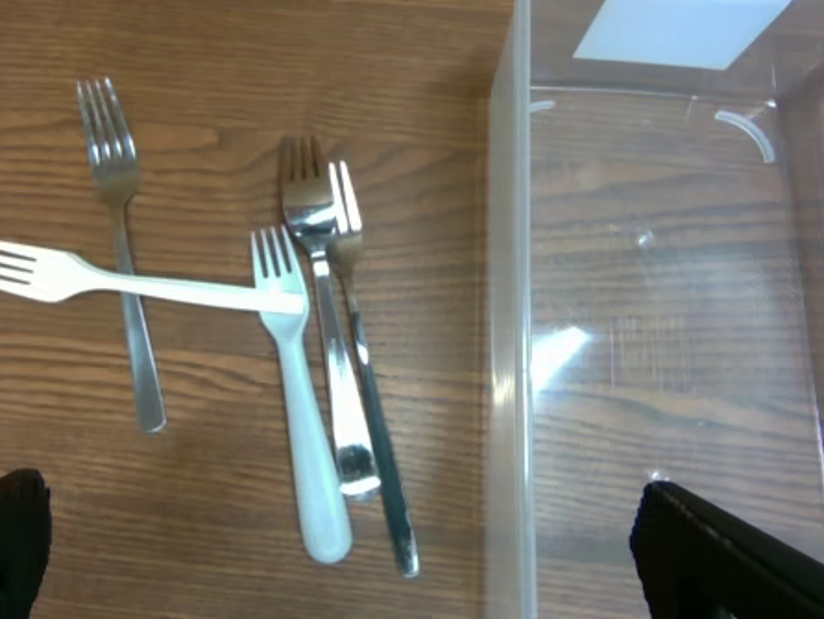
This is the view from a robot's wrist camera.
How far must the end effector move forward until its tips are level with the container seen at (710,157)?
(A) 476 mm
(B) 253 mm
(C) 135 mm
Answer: (B)
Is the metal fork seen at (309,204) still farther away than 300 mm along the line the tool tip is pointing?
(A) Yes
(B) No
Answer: (B)
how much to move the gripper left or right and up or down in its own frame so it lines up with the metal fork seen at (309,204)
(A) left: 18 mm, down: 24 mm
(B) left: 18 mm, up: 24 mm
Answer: (A)
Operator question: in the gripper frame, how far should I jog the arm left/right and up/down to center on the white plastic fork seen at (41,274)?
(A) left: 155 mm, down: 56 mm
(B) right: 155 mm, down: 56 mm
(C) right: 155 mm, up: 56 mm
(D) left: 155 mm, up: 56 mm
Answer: (A)
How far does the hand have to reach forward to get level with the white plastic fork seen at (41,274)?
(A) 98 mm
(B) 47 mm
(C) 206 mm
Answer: (C)
